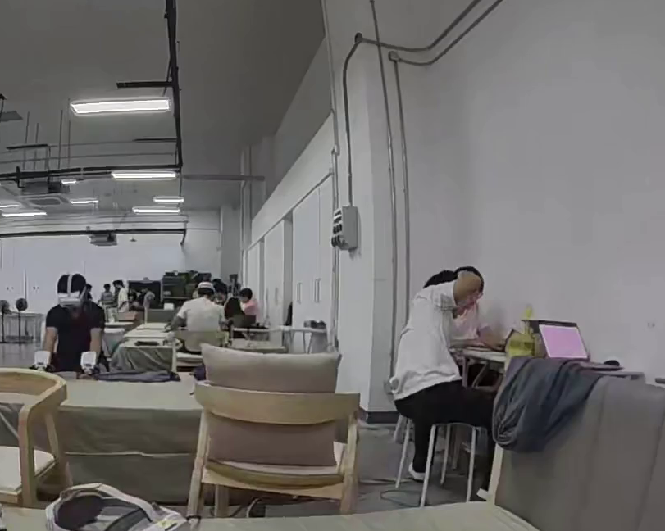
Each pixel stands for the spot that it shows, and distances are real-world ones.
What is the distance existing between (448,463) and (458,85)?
286.7 centimetres

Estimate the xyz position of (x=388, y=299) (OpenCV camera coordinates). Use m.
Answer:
(0.465, 0.268, 3.903)

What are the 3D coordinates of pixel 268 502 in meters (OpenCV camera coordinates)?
(-0.253, 1.102, 1.981)

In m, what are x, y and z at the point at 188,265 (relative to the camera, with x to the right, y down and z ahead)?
(-2.382, -0.036, 7.548)

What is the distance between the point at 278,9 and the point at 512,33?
4341 mm

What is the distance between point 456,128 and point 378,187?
0.837 metres

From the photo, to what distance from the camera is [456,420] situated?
212.0cm

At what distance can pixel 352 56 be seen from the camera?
4296 mm

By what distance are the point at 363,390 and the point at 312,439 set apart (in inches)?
102.36

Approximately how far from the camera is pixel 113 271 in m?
7.078

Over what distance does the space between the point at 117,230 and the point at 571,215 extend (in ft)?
22.172

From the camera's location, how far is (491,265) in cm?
334.8

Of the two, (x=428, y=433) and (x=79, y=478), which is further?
(x=428, y=433)

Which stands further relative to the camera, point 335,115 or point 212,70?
point 212,70

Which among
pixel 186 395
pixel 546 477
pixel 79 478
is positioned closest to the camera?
pixel 546 477

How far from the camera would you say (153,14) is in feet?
19.819

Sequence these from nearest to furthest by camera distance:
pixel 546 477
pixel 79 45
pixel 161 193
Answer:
pixel 546 477, pixel 79 45, pixel 161 193

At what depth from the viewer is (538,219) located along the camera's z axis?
2871 millimetres

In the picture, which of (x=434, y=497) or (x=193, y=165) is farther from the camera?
(x=193, y=165)

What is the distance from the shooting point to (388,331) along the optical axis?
3.875 metres

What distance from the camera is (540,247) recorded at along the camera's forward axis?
284.3 cm

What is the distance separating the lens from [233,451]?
4.529ft

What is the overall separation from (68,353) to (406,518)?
8.845 ft
